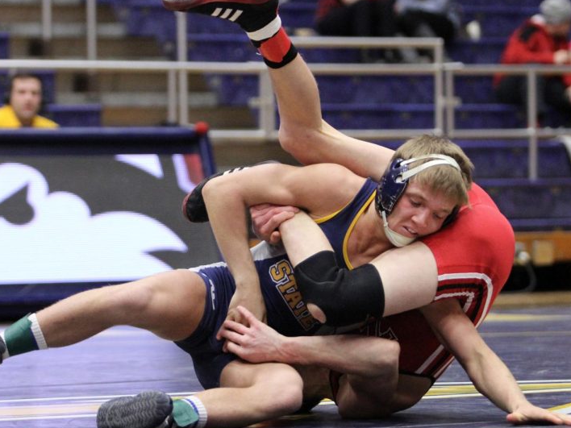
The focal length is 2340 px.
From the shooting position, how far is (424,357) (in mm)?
6228

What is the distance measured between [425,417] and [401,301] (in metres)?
0.47

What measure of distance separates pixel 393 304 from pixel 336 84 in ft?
35.2

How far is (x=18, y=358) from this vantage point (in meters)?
9.28

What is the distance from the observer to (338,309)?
5673mm

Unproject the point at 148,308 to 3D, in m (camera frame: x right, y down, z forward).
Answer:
(-0.35, 0.24, 5.92)

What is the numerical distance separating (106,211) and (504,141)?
4661 millimetres

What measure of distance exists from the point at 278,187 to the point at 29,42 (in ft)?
35.4

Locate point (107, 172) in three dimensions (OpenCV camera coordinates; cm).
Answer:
(-95, -22, 1244)

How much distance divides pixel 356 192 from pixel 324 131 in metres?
0.31

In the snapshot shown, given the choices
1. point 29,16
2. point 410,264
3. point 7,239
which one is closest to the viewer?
point 410,264

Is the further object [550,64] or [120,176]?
[550,64]

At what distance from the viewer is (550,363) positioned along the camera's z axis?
819cm

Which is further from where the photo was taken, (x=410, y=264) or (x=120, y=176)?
(x=120, y=176)

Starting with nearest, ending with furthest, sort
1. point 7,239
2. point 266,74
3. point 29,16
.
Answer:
1. point 7,239
2. point 266,74
3. point 29,16

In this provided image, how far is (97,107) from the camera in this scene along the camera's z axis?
15369 millimetres

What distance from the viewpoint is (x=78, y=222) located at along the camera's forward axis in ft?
39.9

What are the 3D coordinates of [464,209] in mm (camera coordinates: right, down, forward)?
(465, -10, 6103)

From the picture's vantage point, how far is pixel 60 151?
1243 cm

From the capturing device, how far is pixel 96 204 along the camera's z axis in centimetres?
1225

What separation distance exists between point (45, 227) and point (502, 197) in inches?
164

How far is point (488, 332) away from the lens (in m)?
10.4

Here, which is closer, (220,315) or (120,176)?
(220,315)
